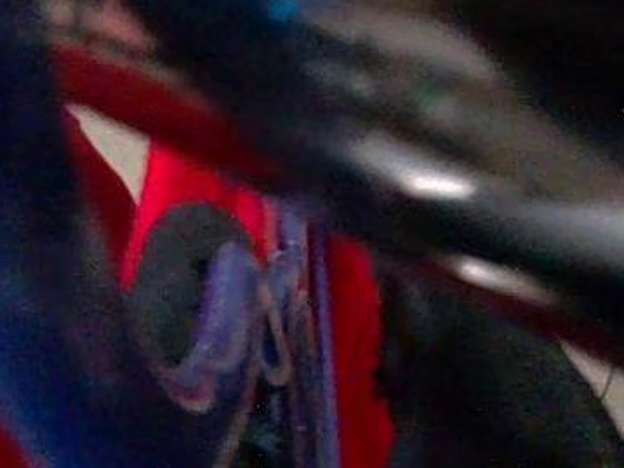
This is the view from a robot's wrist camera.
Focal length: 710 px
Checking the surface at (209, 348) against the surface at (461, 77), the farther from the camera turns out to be the surface at (209, 348).
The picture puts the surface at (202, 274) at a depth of 7 centimetres.
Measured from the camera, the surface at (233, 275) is 7 centimetres away.
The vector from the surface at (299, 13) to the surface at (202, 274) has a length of 4 centimetres.
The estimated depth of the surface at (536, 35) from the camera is 4 centimetres.
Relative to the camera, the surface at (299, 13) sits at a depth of 4 centimetres.
